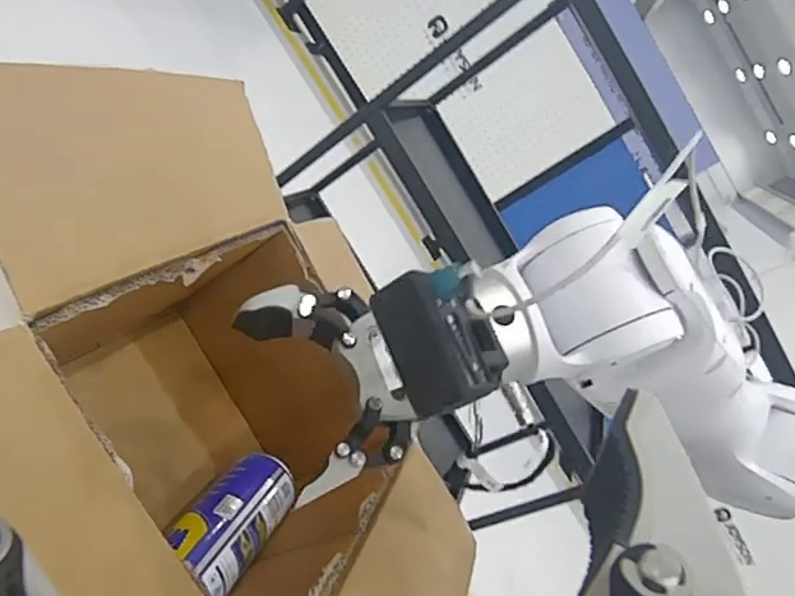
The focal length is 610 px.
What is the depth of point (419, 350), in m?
0.288
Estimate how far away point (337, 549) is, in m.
0.429
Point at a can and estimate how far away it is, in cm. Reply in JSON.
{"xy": [234, 517], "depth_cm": 47.1}
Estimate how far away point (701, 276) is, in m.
0.392
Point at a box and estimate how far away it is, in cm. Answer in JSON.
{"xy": [125, 199], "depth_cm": 35.7}
